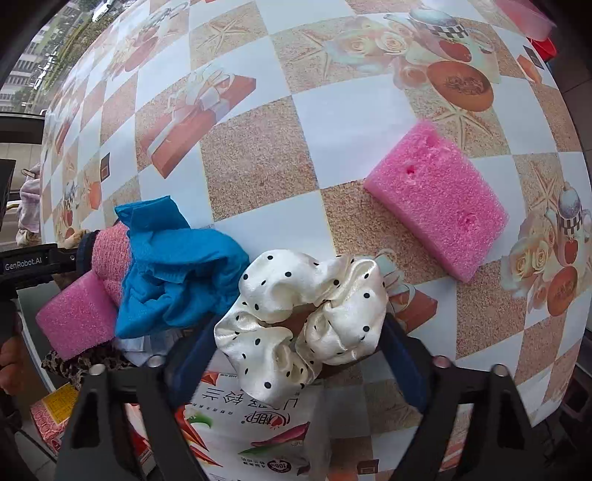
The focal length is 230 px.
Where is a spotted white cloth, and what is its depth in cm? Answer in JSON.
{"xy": [274, 365], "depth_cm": 7.3}
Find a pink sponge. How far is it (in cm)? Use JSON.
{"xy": [426, 182], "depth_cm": 8.5}
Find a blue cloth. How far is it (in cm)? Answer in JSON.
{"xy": [184, 273], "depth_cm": 9.6}
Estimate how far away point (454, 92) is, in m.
0.090
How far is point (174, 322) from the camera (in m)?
0.097
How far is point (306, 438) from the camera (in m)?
0.083
